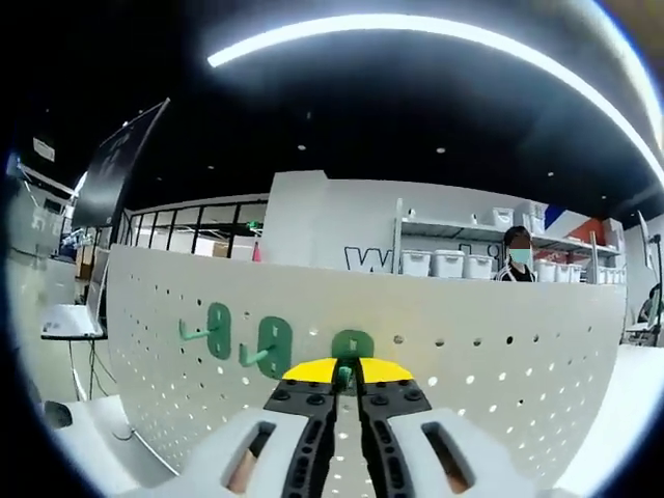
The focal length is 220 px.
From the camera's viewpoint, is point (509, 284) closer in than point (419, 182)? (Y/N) Y
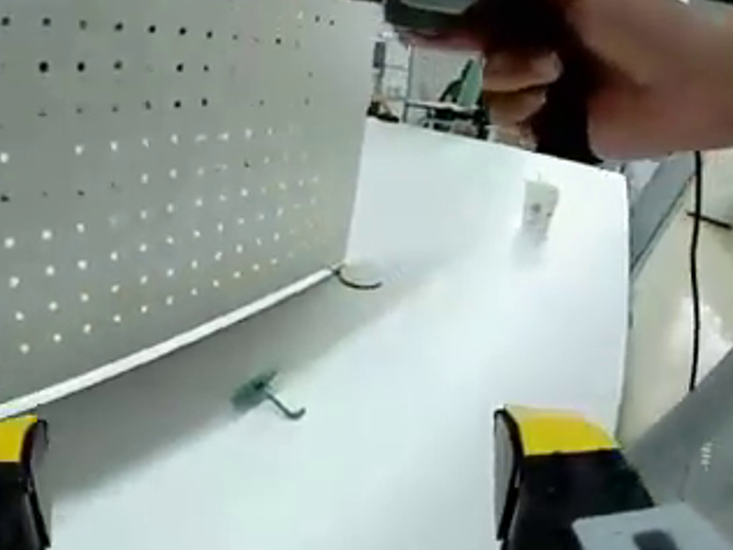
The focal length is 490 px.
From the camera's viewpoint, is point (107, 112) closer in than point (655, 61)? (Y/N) N
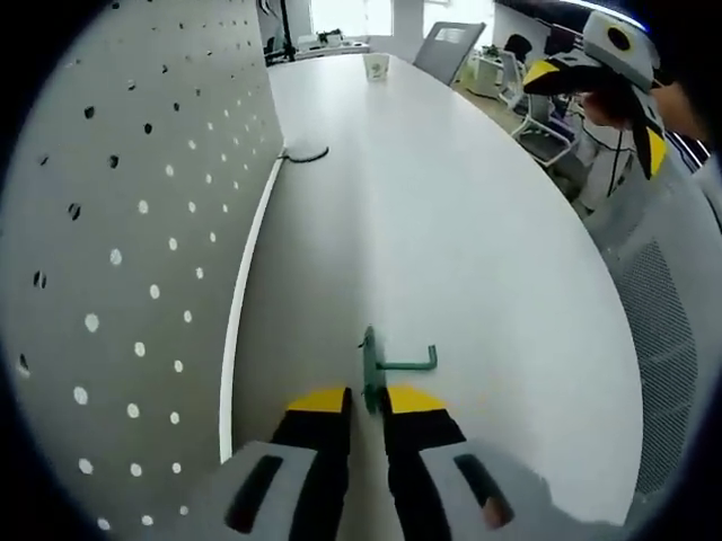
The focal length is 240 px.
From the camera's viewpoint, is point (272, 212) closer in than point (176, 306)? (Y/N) N
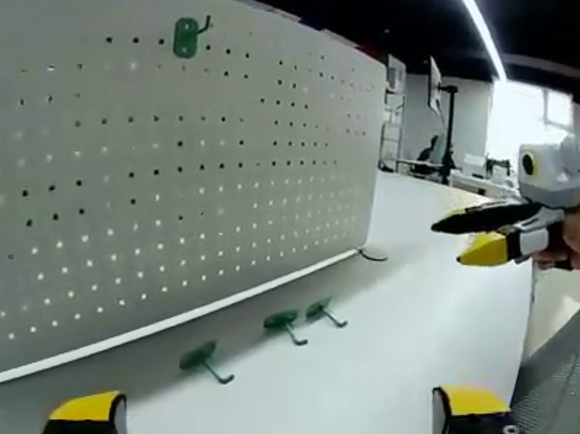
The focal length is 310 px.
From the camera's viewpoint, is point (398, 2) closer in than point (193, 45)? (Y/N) N
